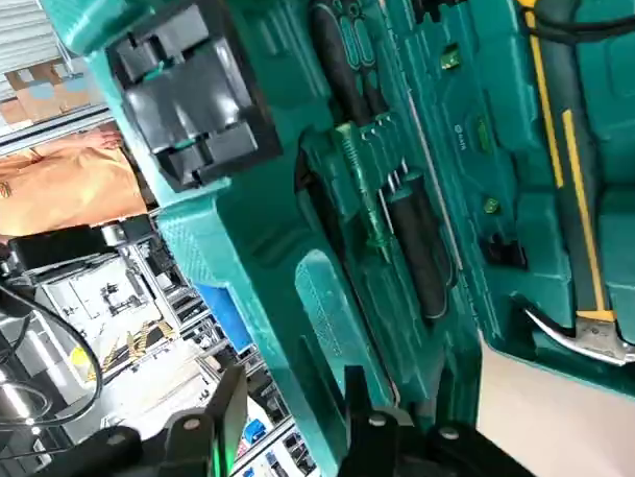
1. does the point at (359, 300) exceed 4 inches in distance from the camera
yep
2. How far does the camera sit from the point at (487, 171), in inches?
12.5
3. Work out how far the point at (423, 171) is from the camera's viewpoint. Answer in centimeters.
29.4
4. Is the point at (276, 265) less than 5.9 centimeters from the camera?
nope
